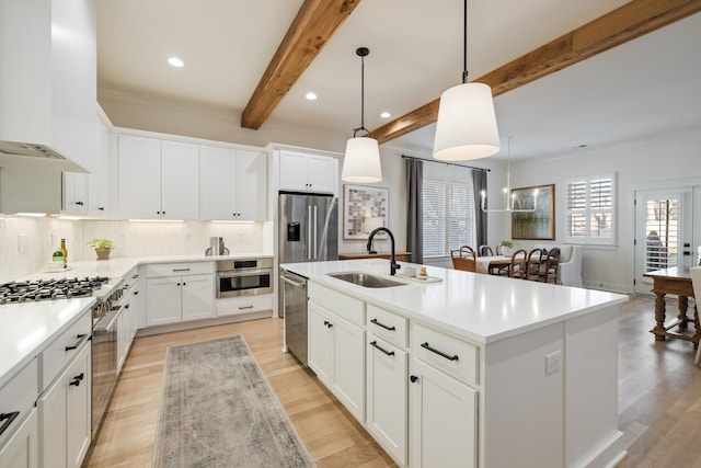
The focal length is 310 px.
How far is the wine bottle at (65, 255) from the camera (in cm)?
293.0
